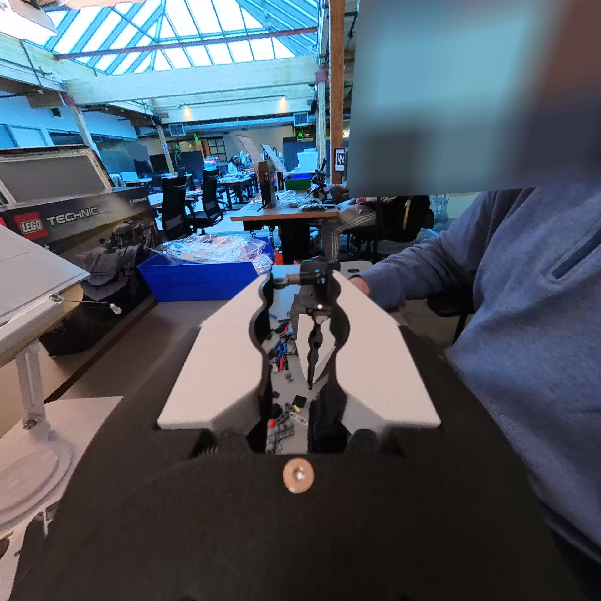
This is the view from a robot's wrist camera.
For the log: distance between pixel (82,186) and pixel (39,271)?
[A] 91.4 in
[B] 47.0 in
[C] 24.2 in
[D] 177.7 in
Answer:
C
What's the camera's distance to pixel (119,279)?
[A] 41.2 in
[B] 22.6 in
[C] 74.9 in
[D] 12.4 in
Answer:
B
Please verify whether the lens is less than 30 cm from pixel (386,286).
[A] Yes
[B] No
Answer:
B
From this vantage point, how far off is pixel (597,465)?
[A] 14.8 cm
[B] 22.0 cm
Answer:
B
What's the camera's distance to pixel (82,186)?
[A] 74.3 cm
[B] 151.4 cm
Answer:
A
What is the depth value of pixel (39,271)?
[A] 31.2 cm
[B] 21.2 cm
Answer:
A
